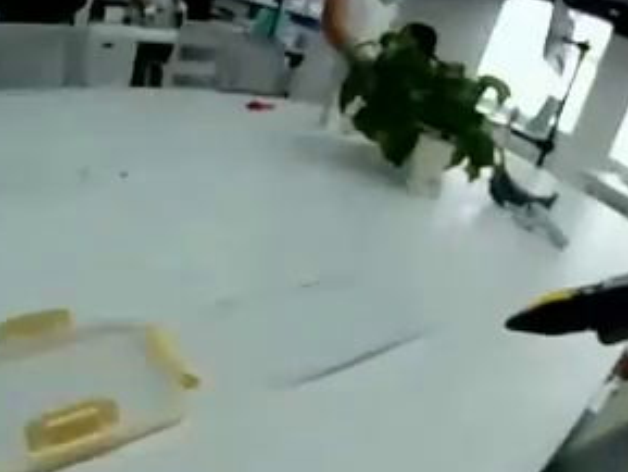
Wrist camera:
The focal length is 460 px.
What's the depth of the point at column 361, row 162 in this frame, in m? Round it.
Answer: 0.99
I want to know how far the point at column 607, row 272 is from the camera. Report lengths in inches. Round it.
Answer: 33
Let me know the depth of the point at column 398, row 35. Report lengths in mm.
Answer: 949
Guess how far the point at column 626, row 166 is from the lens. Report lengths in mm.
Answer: 4471
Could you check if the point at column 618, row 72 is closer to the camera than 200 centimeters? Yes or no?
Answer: No
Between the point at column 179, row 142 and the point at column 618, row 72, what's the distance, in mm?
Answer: 5660
